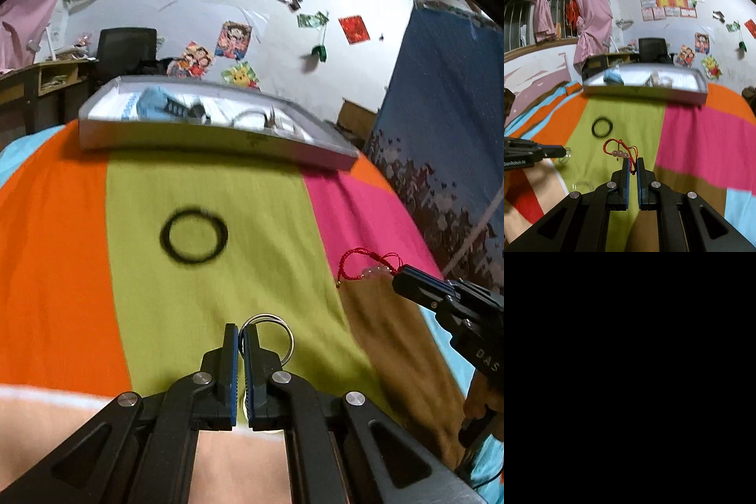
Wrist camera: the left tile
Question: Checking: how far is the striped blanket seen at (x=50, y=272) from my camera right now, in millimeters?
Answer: I'd estimate 133 mm.

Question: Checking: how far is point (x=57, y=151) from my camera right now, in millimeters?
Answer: I'd estimate 177 mm.

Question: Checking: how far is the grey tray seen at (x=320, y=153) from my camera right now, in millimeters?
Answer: I'd estimate 270 mm.

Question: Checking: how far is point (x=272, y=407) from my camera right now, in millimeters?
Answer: I'd estimate 63 mm.

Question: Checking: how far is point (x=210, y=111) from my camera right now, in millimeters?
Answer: I'd estimate 312 mm.

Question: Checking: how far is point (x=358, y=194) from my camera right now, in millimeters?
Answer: I'd estimate 313 mm.

